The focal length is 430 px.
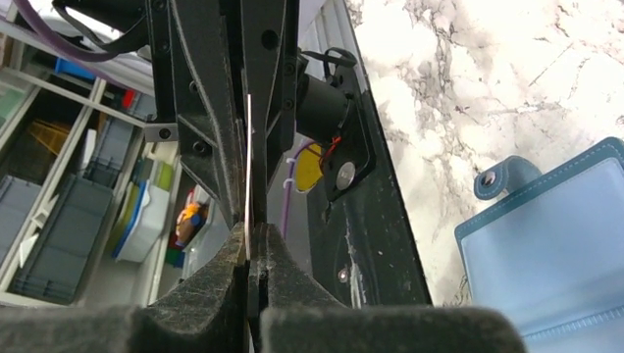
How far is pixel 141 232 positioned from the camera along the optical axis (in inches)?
83.54

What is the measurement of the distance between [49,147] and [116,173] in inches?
17.27

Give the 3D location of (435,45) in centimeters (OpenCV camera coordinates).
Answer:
(10.9, -11.7, 38.9)

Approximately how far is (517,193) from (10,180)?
2362 mm

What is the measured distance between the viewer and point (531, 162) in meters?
0.262

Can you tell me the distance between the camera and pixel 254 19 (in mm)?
174

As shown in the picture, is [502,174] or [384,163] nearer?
[502,174]

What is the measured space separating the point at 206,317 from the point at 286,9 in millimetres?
173

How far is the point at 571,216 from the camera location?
8.71 inches

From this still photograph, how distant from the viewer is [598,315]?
19.6 centimetres

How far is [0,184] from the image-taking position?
194.2 centimetres

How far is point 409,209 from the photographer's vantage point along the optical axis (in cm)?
34.0

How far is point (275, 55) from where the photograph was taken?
0.574 ft

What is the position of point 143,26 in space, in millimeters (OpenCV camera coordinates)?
(-101, -89, 246)

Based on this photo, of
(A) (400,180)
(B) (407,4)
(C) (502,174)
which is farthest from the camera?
(B) (407,4)

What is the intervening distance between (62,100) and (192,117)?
2676 millimetres

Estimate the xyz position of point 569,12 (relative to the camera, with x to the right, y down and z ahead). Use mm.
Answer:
(160, -103, 278)

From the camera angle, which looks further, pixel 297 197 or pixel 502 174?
pixel 297 197

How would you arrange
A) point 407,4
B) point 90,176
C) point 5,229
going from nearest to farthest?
point 407,4 < point 5,229 < point 90,176

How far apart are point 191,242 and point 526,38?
2.370 ft

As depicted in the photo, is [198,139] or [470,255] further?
[470,255]

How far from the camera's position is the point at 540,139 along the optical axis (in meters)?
0.263

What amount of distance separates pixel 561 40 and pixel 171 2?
0.779ft
